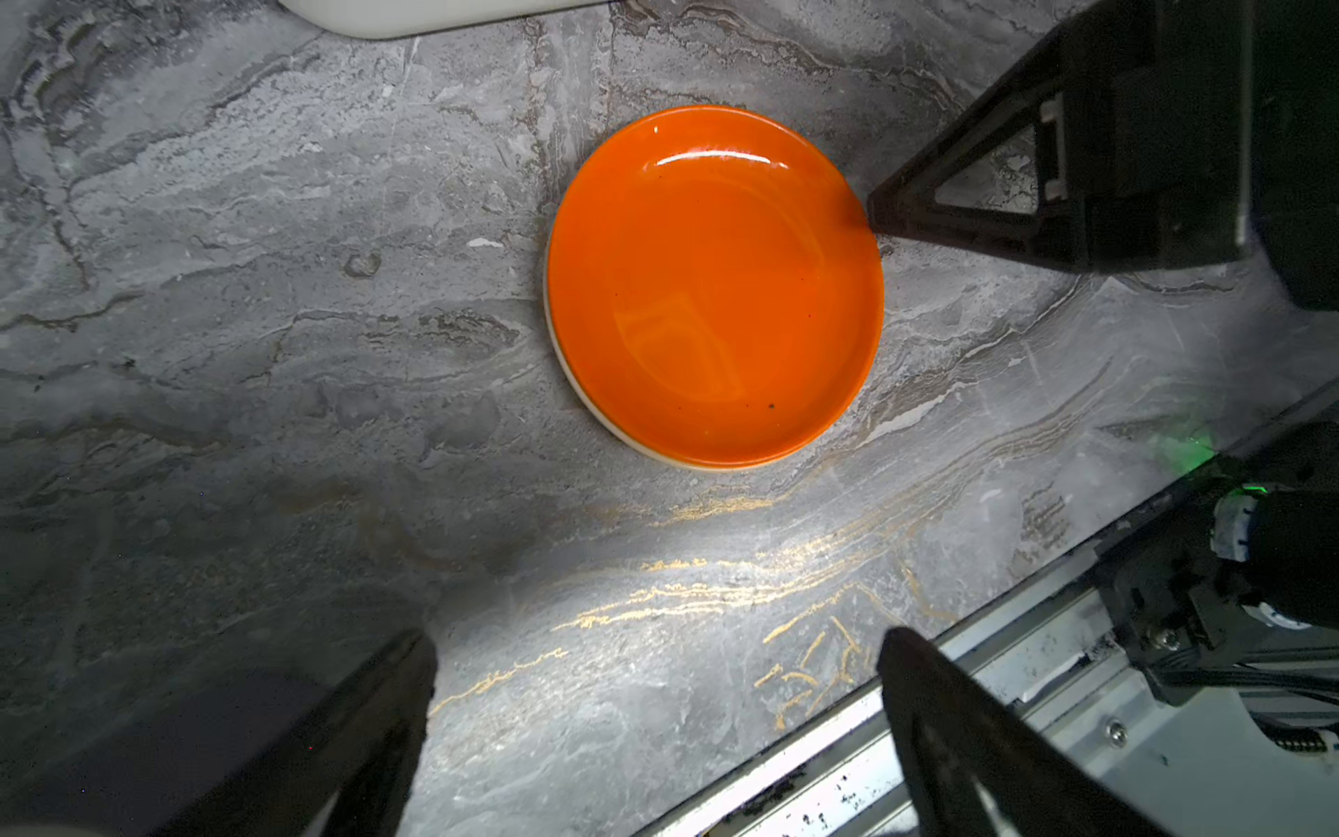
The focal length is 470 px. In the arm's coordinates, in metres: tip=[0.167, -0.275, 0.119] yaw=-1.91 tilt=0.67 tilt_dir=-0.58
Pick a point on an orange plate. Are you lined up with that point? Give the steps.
Orange plate: at (713, 286)
Spot straight below the gripper: (608, 568)
Gap right in the picture ≈ 0.048 m
Gap up in the picture ≈ 0.120 m
Picture right, in the arm's axes = (cos(yaw), sin(yaw)) = (cos(-1.91), sin(-1.91)) = (-0.333, -0.943)
Picture up, in the arm's axes = (-sin(yaw), cos(yaw)) = (0.943, -0.333)
Move = gap right × picture right + gap up × picture up = 0.048 × (-0.333, -0.943) + 0.120 × (0.943, -0.333) = (0.097, -0.085) m
New position = tip + move = (0.167, -0.275) + (0.097, -0.085) = (0.264, -0.360) m
Length of the move = √(0.097² + (-0.085)²) = 0.129 m
Lined up (within 0.02 m)? 0.129 ≥ 0.02, so no
